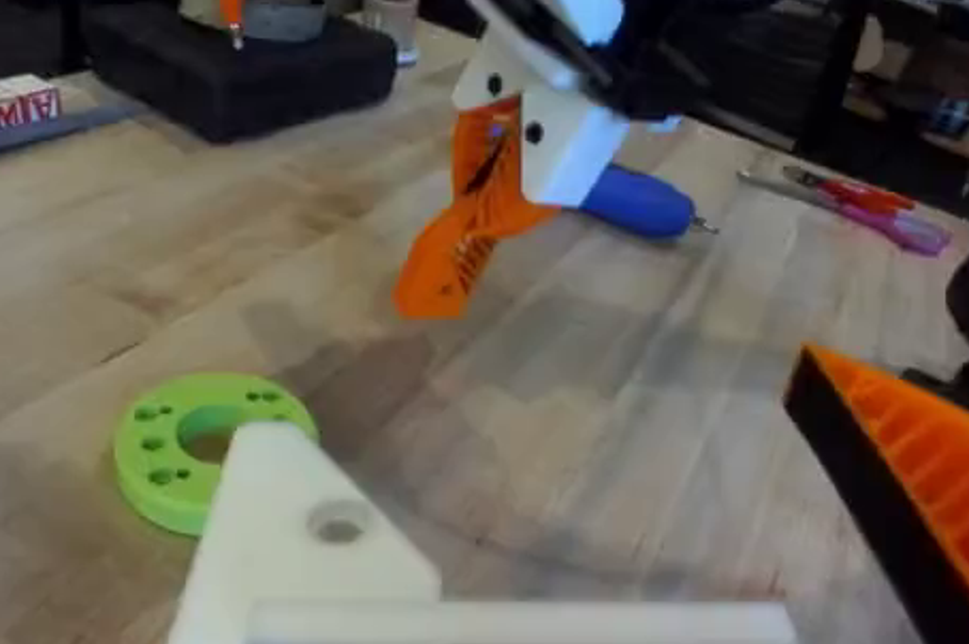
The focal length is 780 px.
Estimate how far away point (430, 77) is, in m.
0.858
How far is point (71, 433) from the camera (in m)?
0.358
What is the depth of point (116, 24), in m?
0.637
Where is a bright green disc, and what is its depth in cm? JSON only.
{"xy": [178, 423], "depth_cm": 35.1}
